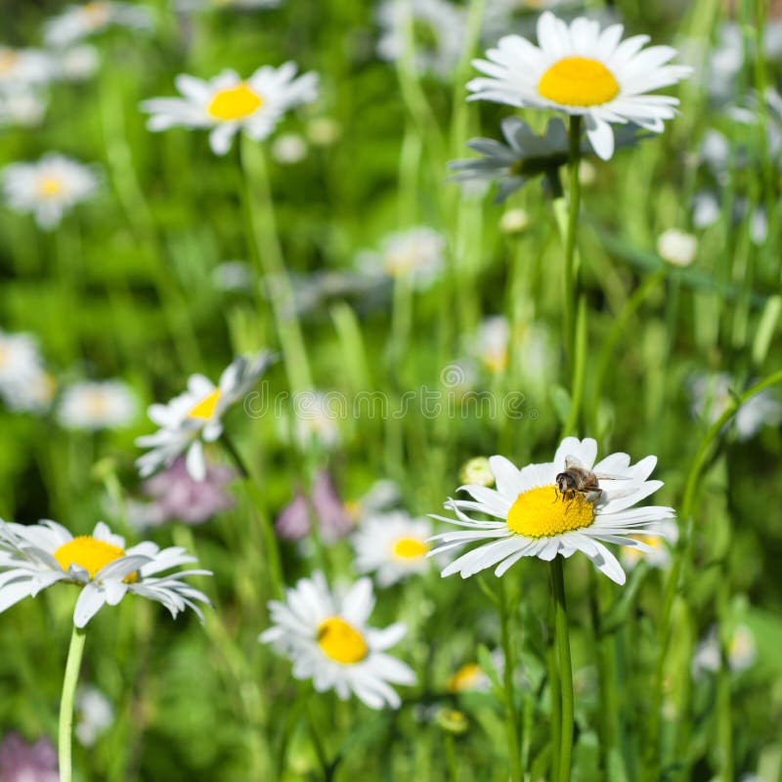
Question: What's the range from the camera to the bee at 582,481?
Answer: 321 mm

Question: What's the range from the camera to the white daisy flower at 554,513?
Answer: 313 mm

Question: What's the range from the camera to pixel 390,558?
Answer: 547 mm

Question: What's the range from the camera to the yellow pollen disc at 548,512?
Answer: 314 mm

